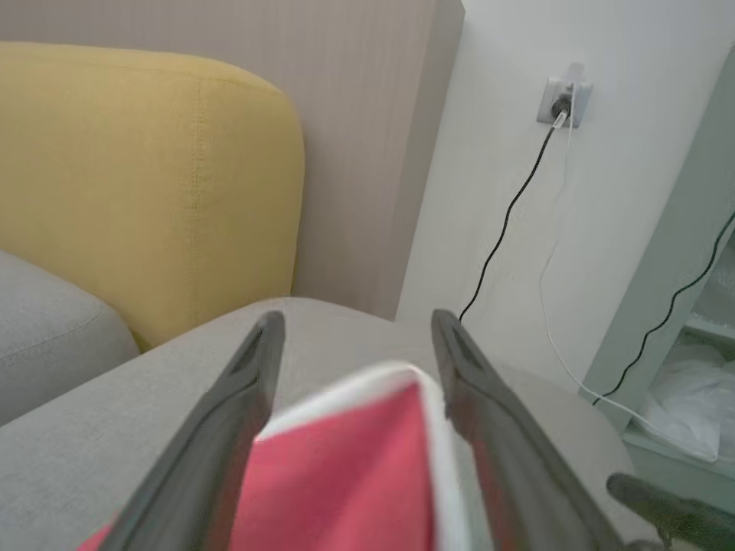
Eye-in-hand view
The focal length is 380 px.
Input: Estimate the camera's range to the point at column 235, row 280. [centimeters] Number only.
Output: 60
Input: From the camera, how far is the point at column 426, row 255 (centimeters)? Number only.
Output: 101
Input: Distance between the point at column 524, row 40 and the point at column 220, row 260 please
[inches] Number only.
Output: 30
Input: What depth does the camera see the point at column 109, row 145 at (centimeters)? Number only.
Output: 49
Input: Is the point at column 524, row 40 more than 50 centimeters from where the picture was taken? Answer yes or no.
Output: Yes.
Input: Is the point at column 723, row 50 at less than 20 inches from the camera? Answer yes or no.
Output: No.
